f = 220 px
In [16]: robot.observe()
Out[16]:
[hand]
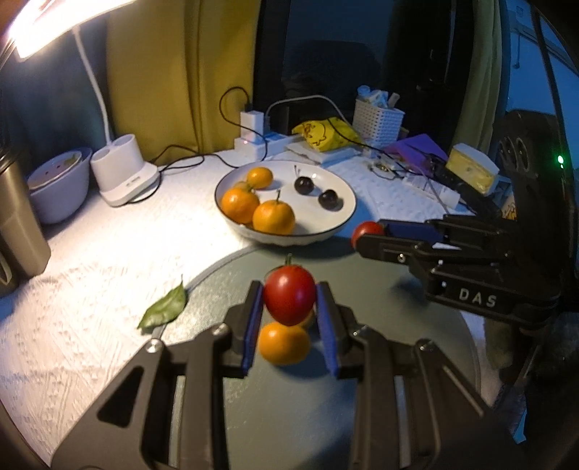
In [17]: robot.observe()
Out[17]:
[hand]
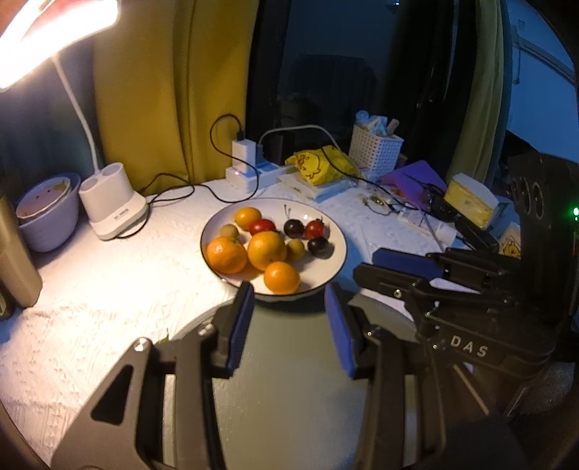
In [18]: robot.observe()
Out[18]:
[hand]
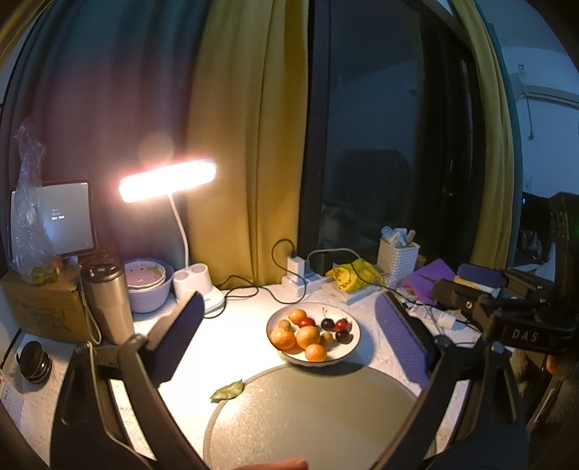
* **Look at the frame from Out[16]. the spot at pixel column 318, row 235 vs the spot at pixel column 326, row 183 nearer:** the spot at pixel column 318, row 235
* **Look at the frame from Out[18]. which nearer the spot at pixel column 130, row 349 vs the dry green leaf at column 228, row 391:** the spot at pixel column 130, row 349
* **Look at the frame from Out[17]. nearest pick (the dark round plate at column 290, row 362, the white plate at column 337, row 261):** the dark round plate
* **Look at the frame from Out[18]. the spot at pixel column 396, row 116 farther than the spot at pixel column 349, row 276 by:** 0.19 m
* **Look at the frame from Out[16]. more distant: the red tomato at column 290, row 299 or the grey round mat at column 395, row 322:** the grey round mat
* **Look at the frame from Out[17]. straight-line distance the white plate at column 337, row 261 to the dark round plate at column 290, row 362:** 0.13 m
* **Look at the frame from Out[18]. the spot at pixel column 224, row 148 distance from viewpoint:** 0.40 m
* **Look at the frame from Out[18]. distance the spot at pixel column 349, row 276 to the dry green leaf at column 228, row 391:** 0.39 m
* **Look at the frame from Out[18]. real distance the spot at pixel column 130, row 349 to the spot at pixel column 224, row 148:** 0.41 m
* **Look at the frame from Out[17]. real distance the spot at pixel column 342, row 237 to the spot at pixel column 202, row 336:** 0.23 m
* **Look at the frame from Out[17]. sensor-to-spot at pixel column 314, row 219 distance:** 0.32 m
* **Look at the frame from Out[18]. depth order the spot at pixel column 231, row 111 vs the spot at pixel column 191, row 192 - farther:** the spot at pixel column 191, row 192
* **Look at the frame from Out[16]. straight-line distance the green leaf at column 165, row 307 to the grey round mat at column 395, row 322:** 0.21 m
